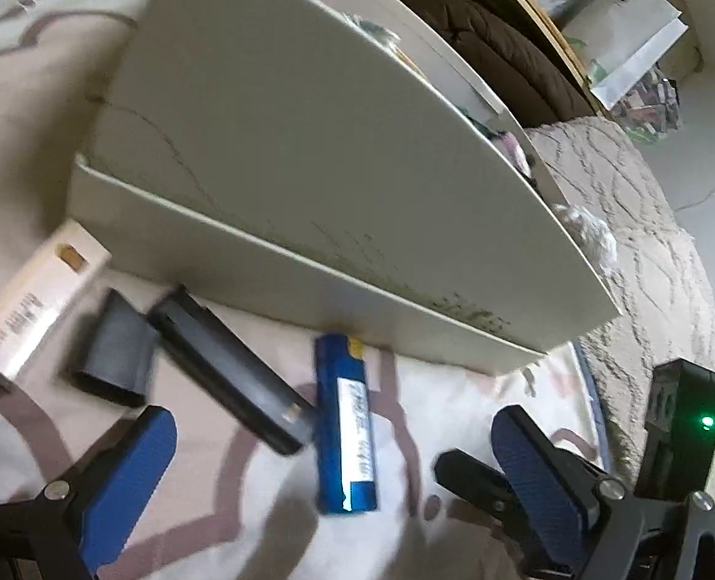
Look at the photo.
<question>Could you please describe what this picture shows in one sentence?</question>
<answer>A gripper with blue-padded fingers is held over a patterned cloth where a blue cylindrical item, two dark objects and a pale box lie beside a large off-white box.</answer>
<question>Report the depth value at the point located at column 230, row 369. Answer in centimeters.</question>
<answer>12.8</answer>
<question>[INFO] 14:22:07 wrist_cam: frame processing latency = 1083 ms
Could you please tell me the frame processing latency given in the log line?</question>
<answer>It is 1083 ms.</answer>
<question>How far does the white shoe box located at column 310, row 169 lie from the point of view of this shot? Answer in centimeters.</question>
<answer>10.1</answer>
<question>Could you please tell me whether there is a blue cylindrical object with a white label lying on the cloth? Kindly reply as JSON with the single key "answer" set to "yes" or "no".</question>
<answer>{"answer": "yes"}</answer>
